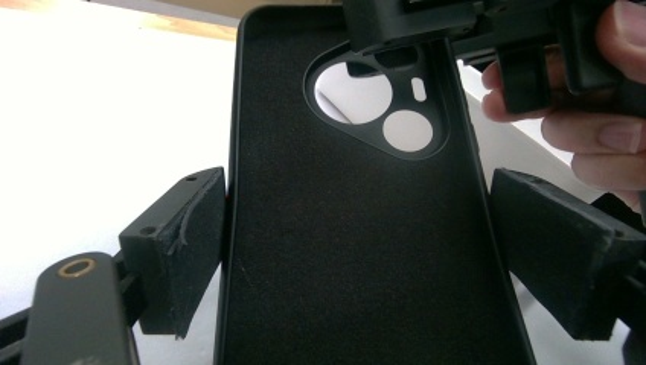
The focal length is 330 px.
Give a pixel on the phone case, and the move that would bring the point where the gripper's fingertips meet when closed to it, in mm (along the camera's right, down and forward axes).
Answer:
(358, 228), offset (0, 11, -22)

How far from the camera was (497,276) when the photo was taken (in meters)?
0.08

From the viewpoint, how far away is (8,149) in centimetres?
17.3

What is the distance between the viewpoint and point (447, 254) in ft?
0.28

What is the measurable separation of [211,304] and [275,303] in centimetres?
8.8

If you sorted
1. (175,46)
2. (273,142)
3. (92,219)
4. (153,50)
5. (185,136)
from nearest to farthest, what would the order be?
(273,142) < (92,219) < (185,136) < (153,50) < (175,46)

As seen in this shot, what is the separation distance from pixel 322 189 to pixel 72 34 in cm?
30.4

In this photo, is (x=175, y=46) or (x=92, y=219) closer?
(x=92, y=219)

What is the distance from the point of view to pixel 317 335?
0.256ft

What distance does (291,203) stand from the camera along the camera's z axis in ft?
0.30

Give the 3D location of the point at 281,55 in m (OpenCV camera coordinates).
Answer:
(-0.014, -0.043, 0.112)

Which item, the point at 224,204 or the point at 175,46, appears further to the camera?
the point at 175,46

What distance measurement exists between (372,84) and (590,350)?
26.7 cm

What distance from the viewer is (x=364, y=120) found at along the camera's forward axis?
0.33 metres

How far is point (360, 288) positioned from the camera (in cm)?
8.3

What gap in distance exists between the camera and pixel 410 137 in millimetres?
293

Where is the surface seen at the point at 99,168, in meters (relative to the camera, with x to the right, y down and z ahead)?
(-0.127, -0.008, 0.186)

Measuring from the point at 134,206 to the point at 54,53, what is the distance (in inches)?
6.45
